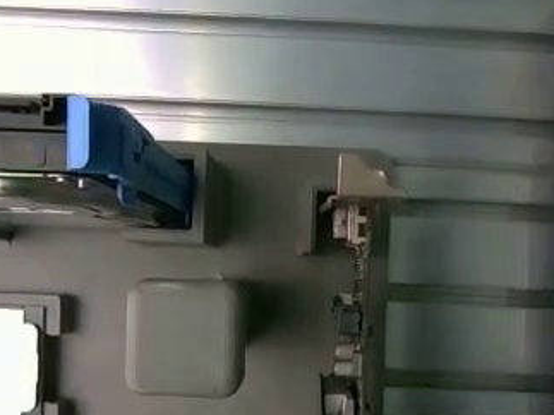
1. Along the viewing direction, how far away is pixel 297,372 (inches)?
approx. 11.9 in
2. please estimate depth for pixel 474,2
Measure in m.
approx. 0.318 m
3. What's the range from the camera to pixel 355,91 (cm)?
approx. 31.8 cm
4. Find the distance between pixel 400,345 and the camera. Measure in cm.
approx. 30.7 cm
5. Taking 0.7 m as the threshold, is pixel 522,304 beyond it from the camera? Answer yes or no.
no
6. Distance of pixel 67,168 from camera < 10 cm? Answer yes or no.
no
